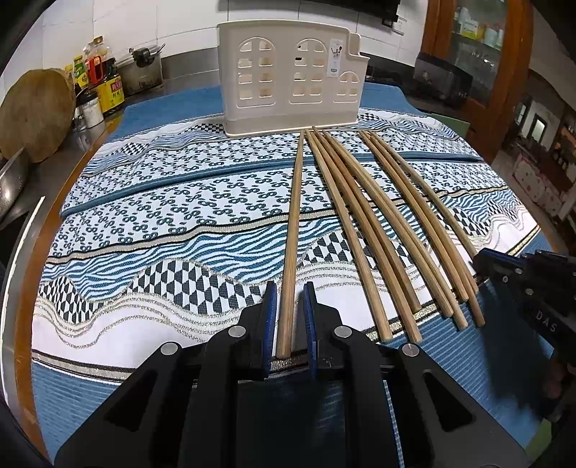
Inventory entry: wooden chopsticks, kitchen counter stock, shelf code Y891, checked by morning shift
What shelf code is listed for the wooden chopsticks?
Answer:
The shelf code listed is Y891.
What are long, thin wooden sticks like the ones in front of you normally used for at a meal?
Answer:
Picking up food
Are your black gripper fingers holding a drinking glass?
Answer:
No, they aren't.
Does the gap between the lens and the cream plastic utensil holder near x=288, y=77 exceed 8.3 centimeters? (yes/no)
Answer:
Yes
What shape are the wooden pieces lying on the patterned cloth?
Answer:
They are long, thin, straight sticks.
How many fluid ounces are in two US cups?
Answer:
16 fluid ounces
